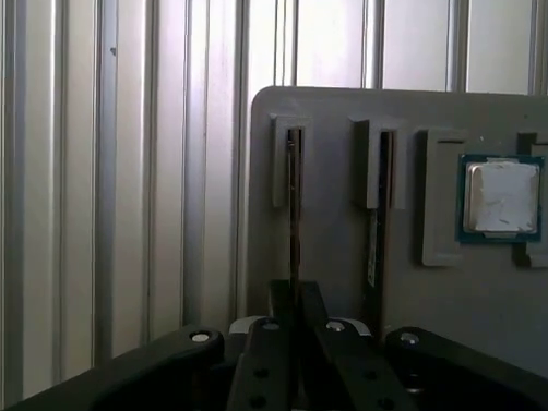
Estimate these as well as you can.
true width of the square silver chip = 3.2 cm
